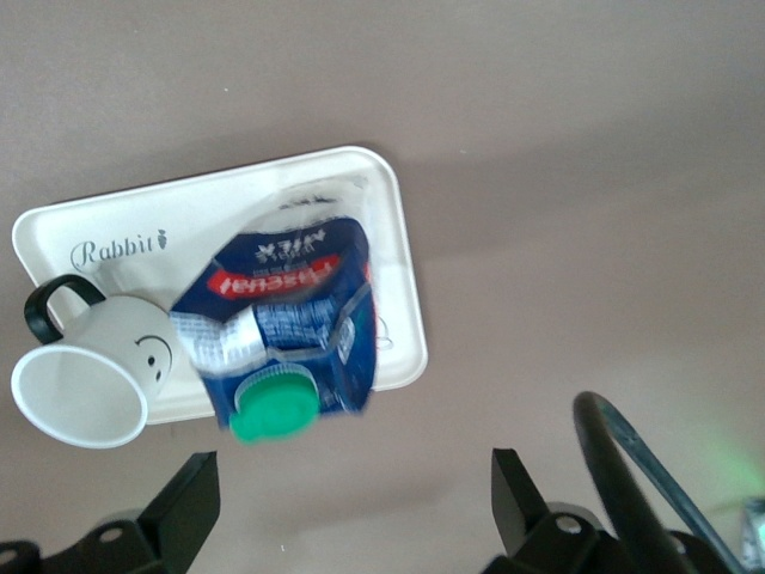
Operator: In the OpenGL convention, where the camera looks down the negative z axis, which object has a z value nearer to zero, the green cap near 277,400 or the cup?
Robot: The green cap.
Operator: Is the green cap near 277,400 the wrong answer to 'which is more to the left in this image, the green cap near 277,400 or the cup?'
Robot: Yes.
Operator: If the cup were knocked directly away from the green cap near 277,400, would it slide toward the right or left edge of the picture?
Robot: Left.
